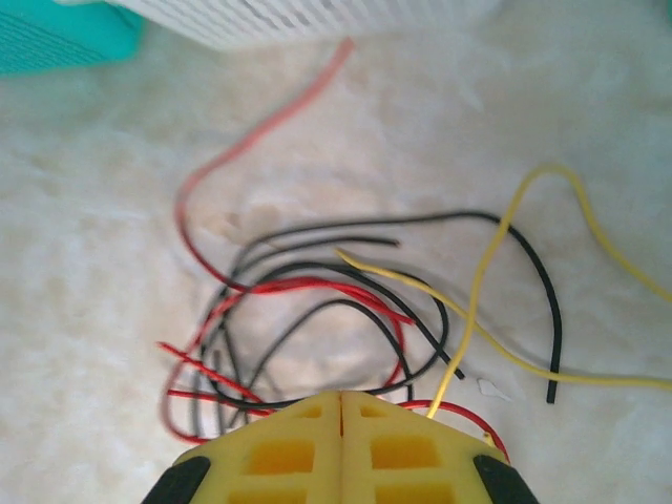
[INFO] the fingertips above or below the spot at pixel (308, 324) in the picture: below
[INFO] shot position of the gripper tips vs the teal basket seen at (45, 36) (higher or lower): lower
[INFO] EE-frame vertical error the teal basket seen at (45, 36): 8.6 centimeters up
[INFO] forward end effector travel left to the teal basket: 24.7 centimeters
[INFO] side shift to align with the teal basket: 19.7 centimeters to the left
